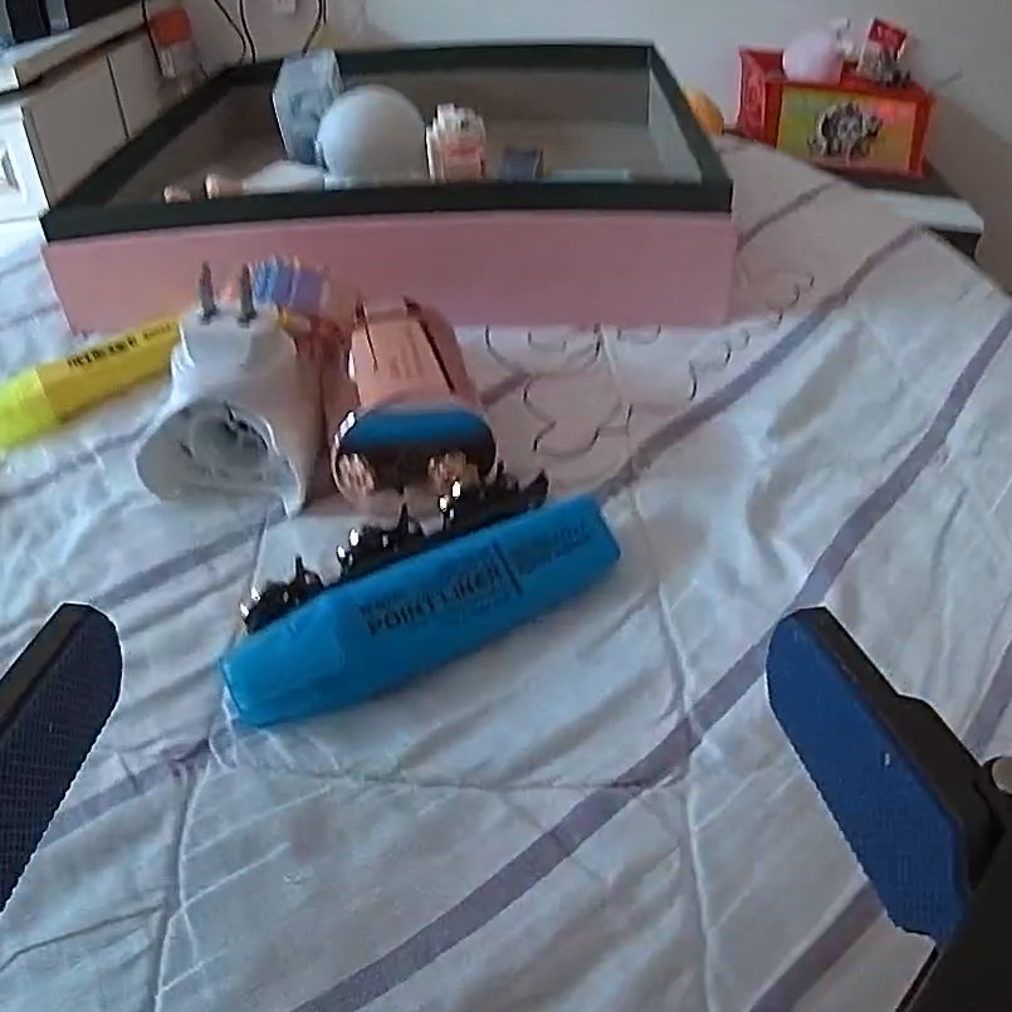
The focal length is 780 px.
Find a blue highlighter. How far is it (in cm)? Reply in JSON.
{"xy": [372, 632], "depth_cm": 17.2}
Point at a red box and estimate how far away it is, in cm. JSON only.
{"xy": [854, 127], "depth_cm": 113.3}
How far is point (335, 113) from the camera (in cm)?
32.0
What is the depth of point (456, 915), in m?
0.128
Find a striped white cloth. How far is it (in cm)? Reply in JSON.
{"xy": [547, 905], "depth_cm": 12.8}
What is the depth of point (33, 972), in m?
0.113
